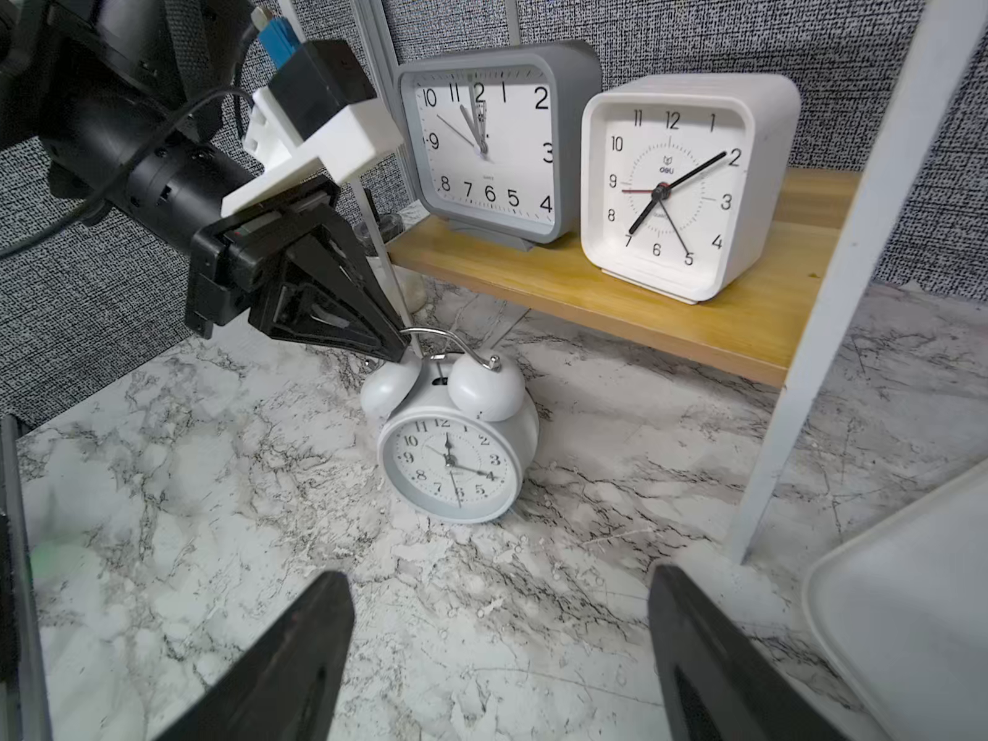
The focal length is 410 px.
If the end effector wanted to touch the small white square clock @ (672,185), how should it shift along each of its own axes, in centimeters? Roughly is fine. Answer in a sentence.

Go 8 centimeters to the right, 7 centimeters up and 15 centimeters forward.

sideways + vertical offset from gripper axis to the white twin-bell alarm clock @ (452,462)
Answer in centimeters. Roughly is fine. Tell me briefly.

You'd move 3 centimeters to the left and 10 centimeters down.

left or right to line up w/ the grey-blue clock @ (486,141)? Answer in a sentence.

Relative to my fingers, the grey-blue clock @ (486,141) is on my left.

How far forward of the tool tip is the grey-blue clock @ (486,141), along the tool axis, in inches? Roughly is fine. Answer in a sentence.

For the fingertips to be even with the grey-blue clock @ (486,141), the arm must advance 10 inches.

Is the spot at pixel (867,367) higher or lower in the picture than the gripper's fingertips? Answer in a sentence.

In the picture, the spot at pixel (867,367) appears higher than the gripper's fingertips.

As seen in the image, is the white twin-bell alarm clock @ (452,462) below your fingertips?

No.

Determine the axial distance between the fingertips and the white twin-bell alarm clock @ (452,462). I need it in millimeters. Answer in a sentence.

Projected onto the approach axis, the distance from the fingertips to the white twin-bell alarm clock @ (452,462) comes to 165 millimeters.

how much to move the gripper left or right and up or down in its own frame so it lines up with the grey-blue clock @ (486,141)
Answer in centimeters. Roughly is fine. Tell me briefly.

Move 1 centimeter to the left and 9 centimeters up.

